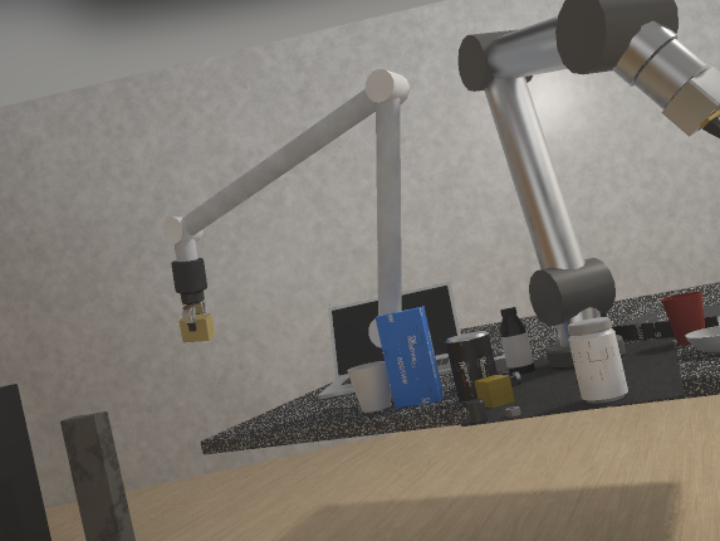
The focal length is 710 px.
Prompt: From this vantage point, how far off is the cup at [685, 315], in meters?
Response: about 1.26m

Prompt: Hey, which is nearer the camera, the spot at [449, 330] or the cube at [495, 390]?
Response: the cube at [495, 390]

Prompt: Judging by depth only, is the spot at [538, 325] nearer to the viewer than the spot at [362, 401]?
Response: no

Prompt: Checking: how far is the can at [470, 362] from my camera right now, in meters?
Response: about 1.16m

Prompt: Report the depth value at the spot at [691, 329]. Give it in meters.
Response: about 1.26m

Prompt: How far off is the can at [470, 362] from the cup at [685, 315], in meters?
Response: about 0.42m

Prompt: Straight-line distance, the spot at [184, 249] to the cube at [495, 390], in meters?
Response: about 0.84m

